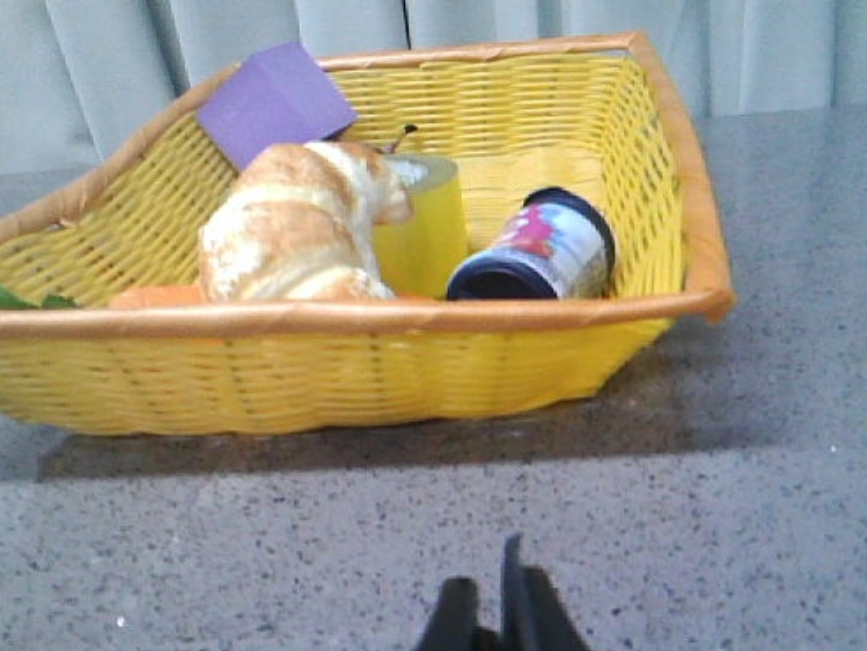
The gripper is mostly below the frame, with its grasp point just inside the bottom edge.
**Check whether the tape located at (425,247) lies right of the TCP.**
Nope.

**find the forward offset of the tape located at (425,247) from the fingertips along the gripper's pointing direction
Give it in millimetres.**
Approximately 285 mm.

